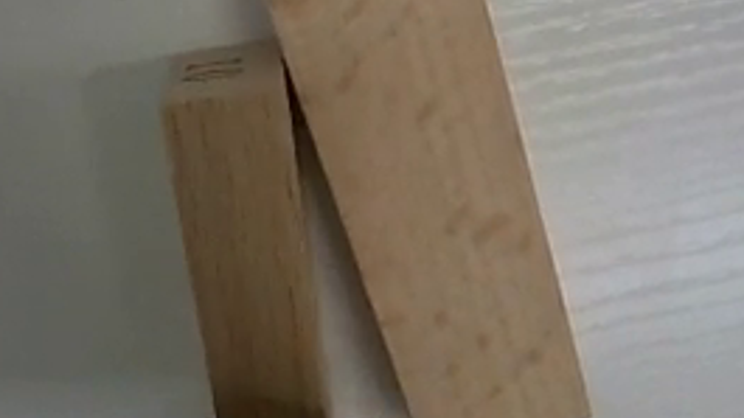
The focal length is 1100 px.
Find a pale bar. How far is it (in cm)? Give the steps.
Location: (251, 281)
Edge pixels: (202, 339), (318, 322)
Apparent size = √((318 - 202)² + (339 - 322)²) = 117 px
Physical size ≈ 1.4 cm
Depth = focal length · physical size / apparent size = 1100 · 1.4 / 117 = 13.2 cm
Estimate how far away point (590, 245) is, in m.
0.16
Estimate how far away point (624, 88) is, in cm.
14.8
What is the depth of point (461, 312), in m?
0.15
